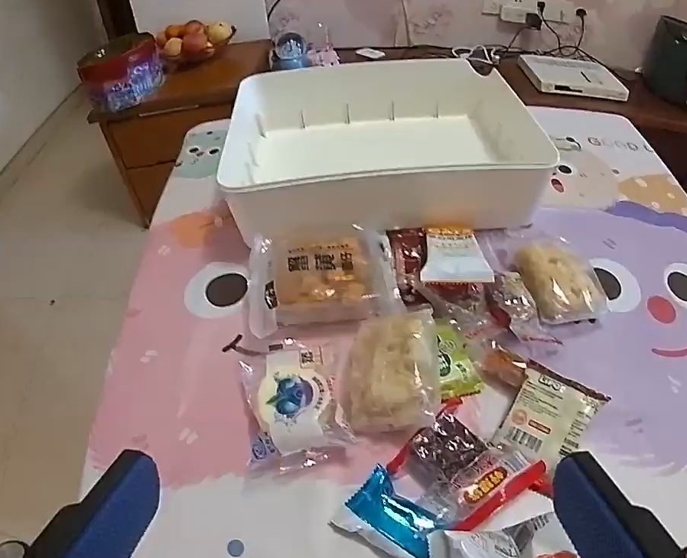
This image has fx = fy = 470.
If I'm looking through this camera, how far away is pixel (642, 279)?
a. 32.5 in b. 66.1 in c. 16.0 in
c
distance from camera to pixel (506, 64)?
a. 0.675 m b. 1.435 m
b
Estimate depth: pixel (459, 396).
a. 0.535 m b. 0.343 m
b
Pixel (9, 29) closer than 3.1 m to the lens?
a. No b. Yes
b
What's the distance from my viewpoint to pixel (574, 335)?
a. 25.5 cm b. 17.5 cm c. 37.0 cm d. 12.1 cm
c
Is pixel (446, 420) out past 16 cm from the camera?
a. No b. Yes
b
